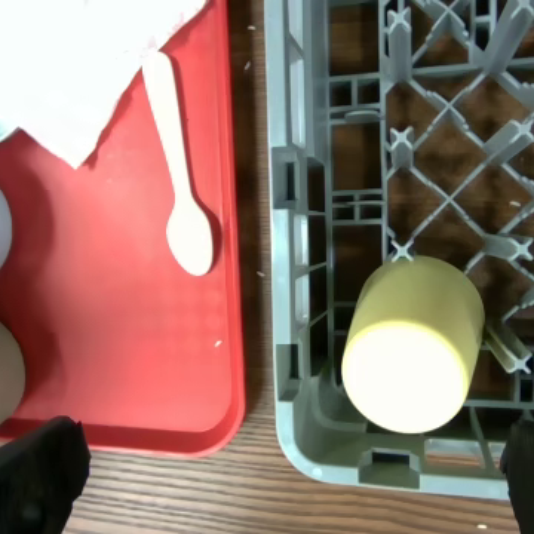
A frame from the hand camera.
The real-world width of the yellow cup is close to 2.4 inches.
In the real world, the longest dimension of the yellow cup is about 3.4 inches.
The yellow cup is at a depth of 8.3 inches.
